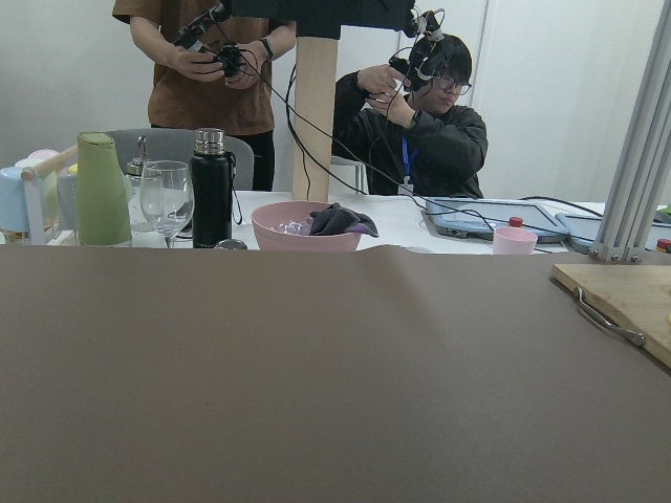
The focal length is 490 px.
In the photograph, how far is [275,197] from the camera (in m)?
1.306

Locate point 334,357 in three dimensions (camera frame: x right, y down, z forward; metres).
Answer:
(-0.001, 0.095, 0.447)

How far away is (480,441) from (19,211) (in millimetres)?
728

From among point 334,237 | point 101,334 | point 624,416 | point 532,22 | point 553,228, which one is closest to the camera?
point 624,416

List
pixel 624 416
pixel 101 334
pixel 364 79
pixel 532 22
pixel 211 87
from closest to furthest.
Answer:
pixel 624 416 → pixel 101 334 → pixel 364 79 → pixel 211 87 → pixel 532 22

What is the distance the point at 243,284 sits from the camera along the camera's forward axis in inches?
22.47

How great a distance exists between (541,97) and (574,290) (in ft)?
7.884

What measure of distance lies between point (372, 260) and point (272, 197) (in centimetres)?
69.9

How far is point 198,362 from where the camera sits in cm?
42.7

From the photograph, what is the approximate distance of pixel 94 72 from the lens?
7.590 feet

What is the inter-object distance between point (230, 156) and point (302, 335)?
476 millimetres

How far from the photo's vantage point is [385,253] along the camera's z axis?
0.692 metres

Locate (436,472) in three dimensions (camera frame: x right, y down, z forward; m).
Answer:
(0.068, 0.148, 0.331)

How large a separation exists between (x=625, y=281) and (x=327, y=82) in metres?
0.823

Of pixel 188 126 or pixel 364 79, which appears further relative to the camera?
pixel 188 126

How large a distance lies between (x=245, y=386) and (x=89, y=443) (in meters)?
0.119

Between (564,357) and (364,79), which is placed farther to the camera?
(364,79)

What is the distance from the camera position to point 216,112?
1537 millimetres

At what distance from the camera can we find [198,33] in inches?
50.86

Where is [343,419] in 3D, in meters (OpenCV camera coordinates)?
(0.006, 0.126, 0.372)

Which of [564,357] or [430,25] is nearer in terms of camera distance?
[564,357]

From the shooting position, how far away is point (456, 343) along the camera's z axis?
487 millimetres

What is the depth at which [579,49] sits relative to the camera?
260.2 centimetres
